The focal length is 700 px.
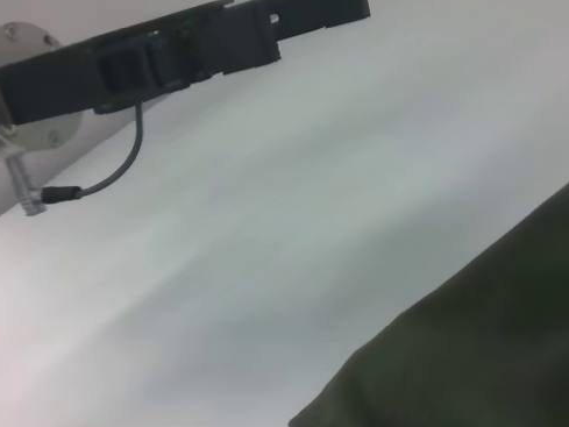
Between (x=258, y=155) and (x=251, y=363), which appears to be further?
(x=258, y=155)

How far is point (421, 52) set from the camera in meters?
0.542

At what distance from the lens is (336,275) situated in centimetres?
39.7

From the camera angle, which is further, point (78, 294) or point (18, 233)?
point (18, 233)

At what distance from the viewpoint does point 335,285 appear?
1.281 feet

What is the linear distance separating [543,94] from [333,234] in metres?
0.151

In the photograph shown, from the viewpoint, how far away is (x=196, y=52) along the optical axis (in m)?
0.270

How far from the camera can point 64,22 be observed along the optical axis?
2.304ft

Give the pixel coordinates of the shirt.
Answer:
(503, 371)

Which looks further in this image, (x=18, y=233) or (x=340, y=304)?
(x=18, y=233)

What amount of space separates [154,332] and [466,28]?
0.319 meters

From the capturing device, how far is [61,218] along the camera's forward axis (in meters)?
0.656

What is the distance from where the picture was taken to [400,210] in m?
0.411

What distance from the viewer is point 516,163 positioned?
1.281ft

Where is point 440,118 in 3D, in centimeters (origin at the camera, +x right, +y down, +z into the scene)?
(10.2, -6.2, 46.3)

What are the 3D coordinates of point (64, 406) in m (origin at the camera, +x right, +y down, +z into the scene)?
(-0.135, 0.119, 0.436)

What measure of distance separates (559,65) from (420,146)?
9.6 centimetres

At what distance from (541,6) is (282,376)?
32.7cm
